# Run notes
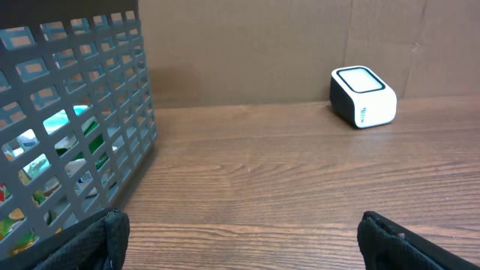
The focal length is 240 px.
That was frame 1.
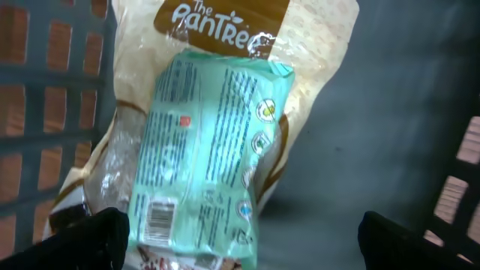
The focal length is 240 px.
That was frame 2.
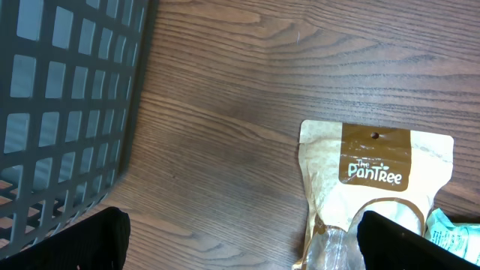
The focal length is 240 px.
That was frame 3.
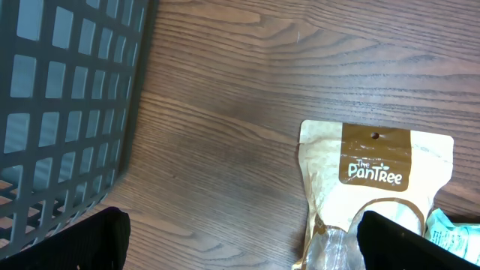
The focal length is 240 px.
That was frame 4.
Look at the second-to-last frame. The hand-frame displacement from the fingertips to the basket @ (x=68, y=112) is one hundred thirty-five millimetres left, five millimetres up and one hundred seven millimetres forward.
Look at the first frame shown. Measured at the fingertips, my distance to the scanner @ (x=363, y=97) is four hundred thirty-four millimetres.
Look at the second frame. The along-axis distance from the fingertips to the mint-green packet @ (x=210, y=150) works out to forty-four millimetres.
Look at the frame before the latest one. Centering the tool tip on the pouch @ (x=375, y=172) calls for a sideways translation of one hundred thirty-eight millimetres right.
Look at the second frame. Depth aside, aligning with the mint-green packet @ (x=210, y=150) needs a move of sixteen millimetres left and seven millimetres up.
